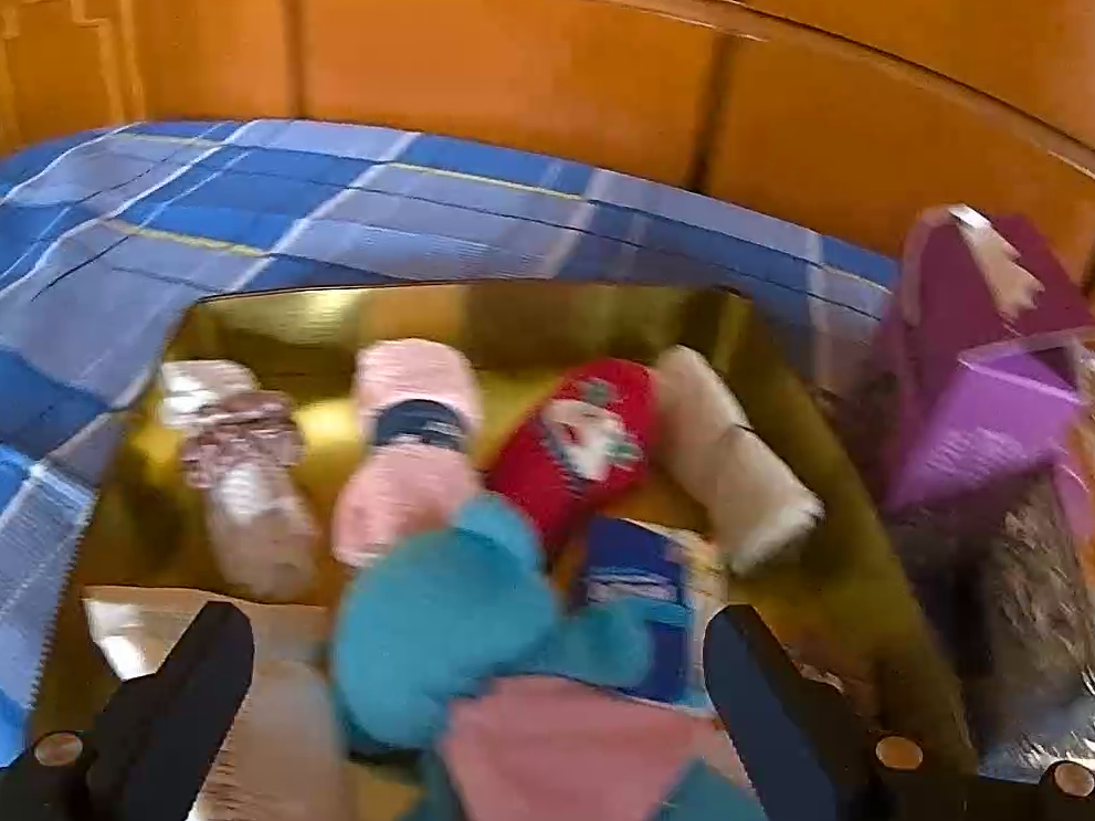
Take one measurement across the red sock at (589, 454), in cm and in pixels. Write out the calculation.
Real size: about 5.0 cm
Opposite edges: (543, 402), (623, 492)
Apparent size = sqrt((623 - 543)^2 + (492 - 402)^2) = 120 px
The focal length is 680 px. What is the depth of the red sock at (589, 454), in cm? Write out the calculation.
Distance from the camera = focal length * real size / apparent size = 680 * 5.0 / 120 = 28.3 cm
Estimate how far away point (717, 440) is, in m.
0.260
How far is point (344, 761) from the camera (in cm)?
18.0
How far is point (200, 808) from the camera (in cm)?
14.3
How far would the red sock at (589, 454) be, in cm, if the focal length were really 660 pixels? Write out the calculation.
Distance from the camera = focal length * real size / apparent size = 660 * 5.0 / 120 = 27.5 cm
